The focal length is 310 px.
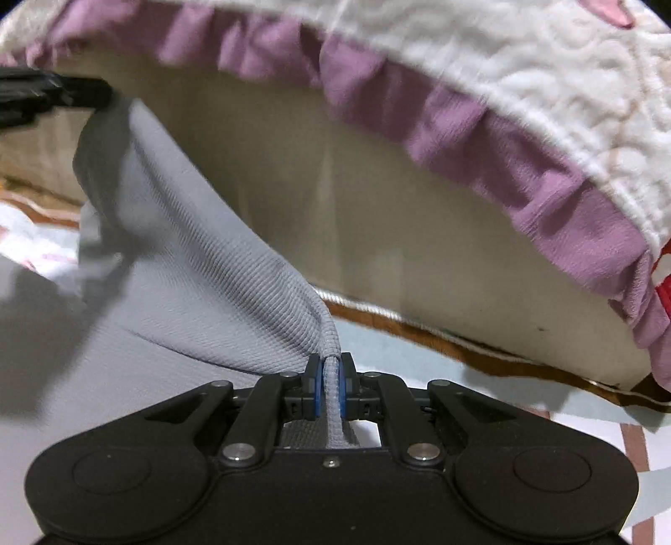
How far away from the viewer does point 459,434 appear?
6.6 cm

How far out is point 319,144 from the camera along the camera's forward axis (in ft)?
0.617

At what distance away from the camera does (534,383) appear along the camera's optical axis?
0.213 meters

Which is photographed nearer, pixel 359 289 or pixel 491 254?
pixel 491 254

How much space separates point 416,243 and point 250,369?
14.1 cm

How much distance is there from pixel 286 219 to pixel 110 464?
0.683ft

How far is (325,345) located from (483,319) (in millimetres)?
161

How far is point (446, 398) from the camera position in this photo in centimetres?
8.3

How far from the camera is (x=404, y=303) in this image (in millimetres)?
249

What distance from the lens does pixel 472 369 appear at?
0.698 ft

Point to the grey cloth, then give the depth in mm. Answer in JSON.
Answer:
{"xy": [218, 268], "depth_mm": 150}

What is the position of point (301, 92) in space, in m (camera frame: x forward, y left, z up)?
(0.166, 0.020, 0.123)

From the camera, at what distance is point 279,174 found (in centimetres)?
20.9

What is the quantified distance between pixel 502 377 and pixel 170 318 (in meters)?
0.238

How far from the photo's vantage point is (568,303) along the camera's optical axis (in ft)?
0.673

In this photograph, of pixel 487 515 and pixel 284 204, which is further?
pixel 284 204

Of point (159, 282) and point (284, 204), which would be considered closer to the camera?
point (159, 282)

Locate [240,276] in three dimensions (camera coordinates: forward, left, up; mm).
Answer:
(151, 46, 7)
